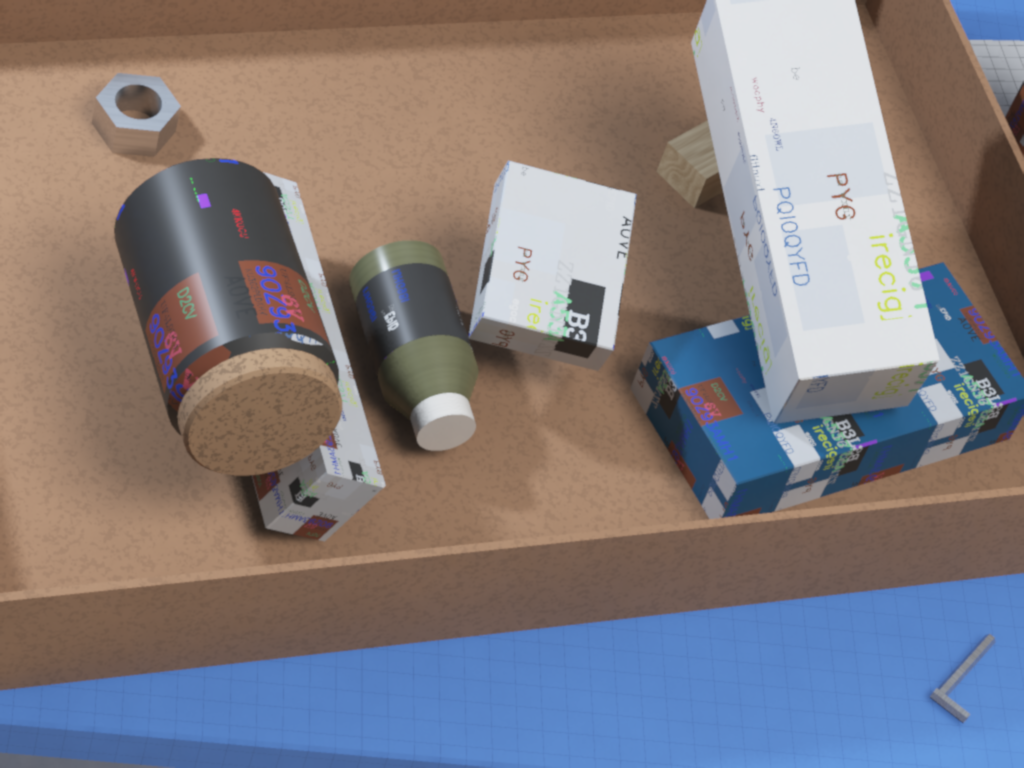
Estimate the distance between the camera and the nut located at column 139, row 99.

1.63 m.

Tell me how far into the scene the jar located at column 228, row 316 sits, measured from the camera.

1.40 m.

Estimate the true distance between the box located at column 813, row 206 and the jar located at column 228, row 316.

0.31 m.

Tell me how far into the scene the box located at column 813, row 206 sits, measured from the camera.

1.52 m.

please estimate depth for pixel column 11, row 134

1.61 m.

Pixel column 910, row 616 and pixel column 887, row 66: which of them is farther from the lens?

Pixel column 887, row 66.

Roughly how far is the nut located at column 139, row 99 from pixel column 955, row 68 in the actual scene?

0.45 m.

